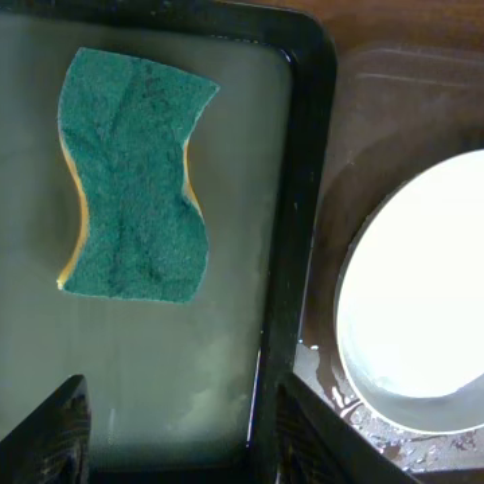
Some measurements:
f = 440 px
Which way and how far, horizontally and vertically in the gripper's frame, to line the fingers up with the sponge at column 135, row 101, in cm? 2.3 cm to the left, 4.2 cm up
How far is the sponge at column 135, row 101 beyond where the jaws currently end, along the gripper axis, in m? About 0.139 m
